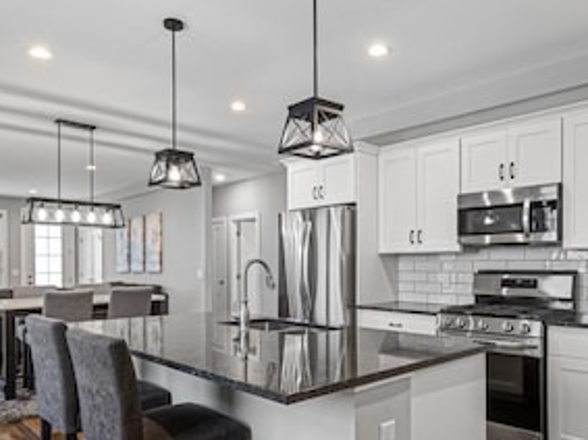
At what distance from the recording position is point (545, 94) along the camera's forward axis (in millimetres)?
3860

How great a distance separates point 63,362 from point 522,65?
3351 mm

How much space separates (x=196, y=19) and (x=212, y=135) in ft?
8.81

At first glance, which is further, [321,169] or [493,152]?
[321,169]

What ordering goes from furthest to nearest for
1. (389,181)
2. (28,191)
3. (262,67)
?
1. (28,191)
2. (389,181)
3. (262,67)

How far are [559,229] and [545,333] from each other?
75 cm

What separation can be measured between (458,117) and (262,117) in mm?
1758

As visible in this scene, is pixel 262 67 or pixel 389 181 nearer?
pixel 262 67

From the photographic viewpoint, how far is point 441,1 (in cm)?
297

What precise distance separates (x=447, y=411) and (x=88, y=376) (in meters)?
1.38

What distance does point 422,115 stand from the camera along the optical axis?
182 inches

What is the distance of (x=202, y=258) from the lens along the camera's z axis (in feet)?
26.3

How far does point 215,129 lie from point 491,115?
268cm

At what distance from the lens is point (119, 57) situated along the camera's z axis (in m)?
3.78

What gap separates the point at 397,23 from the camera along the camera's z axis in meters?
3.24

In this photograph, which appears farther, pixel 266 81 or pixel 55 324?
pixel 266 81

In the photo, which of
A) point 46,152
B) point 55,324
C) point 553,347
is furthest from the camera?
point 46,152

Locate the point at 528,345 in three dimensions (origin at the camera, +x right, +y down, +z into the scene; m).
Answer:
(1.49, 0.80, 3.35)

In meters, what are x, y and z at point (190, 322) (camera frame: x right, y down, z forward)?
(-0.60, 0.61, 3.17)

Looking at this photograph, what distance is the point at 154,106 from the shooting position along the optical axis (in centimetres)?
492

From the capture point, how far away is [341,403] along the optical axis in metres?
1.73

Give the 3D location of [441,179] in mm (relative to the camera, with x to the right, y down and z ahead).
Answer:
(1178, -304, 4356)

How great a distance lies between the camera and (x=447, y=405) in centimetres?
212
